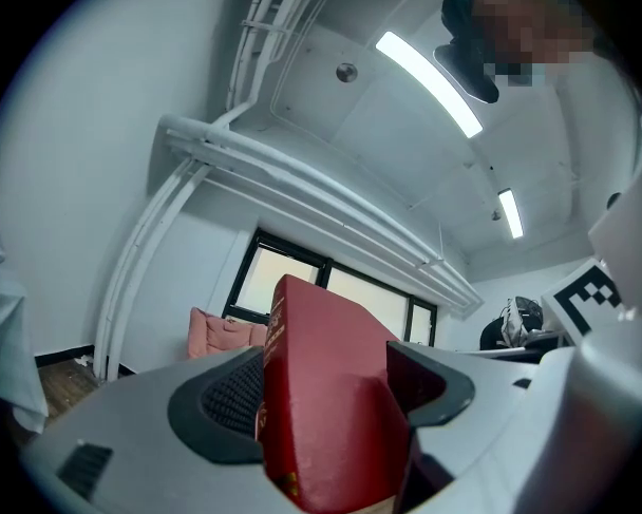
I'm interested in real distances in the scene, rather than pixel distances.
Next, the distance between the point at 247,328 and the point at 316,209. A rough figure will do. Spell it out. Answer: One hundred twenty centimetres.
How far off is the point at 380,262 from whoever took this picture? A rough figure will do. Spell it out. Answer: One hundred ninety-two centimetres.
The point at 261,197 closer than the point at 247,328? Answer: No.
